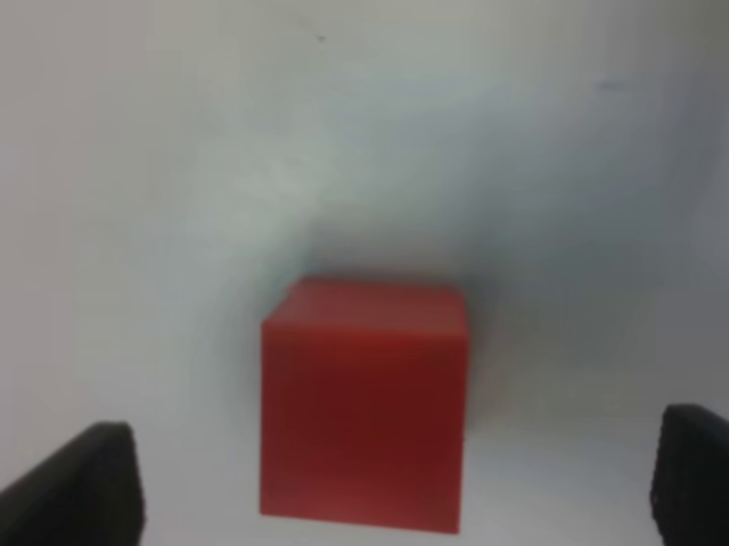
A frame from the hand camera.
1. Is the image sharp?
No, it looks soft and somewhat blurry.
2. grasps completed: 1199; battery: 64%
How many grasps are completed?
1199 grasps
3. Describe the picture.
A red cube sits on a pale, greyish surface, with two dark gripper fingertips at the lower left and right edges.
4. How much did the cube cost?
The photo doesn't show the cube's price, so I can't tell.
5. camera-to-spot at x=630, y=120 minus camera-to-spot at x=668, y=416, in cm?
3.1 cm
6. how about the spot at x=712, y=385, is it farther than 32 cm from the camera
no
